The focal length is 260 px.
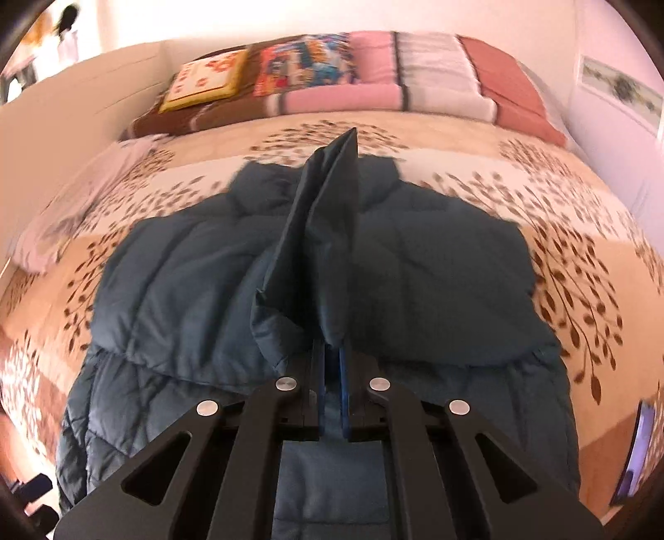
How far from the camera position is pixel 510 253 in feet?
0.704

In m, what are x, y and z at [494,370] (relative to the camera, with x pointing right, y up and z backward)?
(0.133, -0.079, -0.164)

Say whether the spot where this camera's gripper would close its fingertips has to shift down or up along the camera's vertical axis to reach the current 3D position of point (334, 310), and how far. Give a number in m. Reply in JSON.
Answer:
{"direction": "up", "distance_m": 0.022}

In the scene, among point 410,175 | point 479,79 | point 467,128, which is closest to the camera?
point 410,175

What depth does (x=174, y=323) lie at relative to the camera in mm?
186

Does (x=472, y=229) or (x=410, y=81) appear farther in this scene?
(x=410, y=81)

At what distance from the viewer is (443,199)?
29.8 centimetres

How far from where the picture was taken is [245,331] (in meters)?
0.184

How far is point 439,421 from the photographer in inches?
2.42

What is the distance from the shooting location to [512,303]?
0.591 feet

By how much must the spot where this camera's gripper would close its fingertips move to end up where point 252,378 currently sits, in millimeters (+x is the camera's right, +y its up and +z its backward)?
(-58, -42, -44)

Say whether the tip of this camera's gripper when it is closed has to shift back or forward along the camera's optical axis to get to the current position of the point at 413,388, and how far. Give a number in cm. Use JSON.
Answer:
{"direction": "forward", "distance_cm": 3.7}

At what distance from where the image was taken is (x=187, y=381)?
0.177 m

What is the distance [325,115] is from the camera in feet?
2.138

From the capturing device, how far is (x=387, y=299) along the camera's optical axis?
7.86 inches

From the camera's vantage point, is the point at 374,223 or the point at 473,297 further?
the point at 374,223

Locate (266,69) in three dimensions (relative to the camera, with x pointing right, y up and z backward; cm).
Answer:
(-23.3, 75.4, -70.8)

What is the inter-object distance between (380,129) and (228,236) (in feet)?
1.593

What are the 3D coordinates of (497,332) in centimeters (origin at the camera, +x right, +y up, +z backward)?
(13.4, -4.7, -16.8)

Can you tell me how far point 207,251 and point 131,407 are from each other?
6.83 inches

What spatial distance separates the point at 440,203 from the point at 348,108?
57.4 cm

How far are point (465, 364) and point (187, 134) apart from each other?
102.2 cm

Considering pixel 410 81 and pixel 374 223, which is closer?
pixel 374 223

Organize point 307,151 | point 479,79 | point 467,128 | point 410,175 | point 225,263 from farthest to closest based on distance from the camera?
point 479,79 > point 467,128 > point 307,151 > point 410,175 > point 225,263

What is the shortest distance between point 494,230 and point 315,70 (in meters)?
0.815

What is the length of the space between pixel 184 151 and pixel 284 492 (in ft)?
2.641

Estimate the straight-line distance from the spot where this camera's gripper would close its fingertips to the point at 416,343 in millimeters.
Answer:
80
